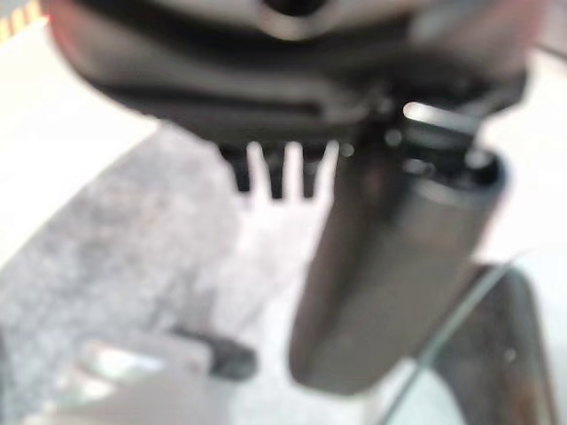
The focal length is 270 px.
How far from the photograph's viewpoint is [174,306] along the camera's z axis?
1.670ft

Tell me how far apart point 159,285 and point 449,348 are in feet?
1.583

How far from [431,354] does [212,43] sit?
1.053ft

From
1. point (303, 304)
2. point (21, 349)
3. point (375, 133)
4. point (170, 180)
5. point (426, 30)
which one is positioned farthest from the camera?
point (170, 180)

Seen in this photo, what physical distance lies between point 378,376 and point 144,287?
1.716ft

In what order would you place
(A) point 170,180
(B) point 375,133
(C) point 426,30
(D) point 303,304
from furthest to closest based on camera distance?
(A) point 170,180
(D) point 303,304
(B) point 375,133
(C) point 426,30

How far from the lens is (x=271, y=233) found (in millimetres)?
622

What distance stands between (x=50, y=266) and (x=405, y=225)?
24.65 inches

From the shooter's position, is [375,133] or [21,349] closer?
[375,133]

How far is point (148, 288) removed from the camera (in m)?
0.508

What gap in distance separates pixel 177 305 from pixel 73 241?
0.226 meters

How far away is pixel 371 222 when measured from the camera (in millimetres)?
61

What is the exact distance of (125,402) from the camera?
0.141 m

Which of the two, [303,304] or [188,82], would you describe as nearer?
[188,82]

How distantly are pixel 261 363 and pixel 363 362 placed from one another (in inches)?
19.19

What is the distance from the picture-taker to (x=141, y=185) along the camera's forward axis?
1.896ft

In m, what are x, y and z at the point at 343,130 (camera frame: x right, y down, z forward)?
(0.011, -0.021, 0.060)

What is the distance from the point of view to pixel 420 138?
0.053 meters

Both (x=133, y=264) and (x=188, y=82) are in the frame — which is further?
(x=133, y=264)

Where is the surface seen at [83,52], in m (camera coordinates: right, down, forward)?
(-0.033, -0.026, 0.041)

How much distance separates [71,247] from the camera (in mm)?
497

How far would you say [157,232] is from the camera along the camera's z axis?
54.9 centimetres

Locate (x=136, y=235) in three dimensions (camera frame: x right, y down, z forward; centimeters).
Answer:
(-31.6, 2.7, 53.6)
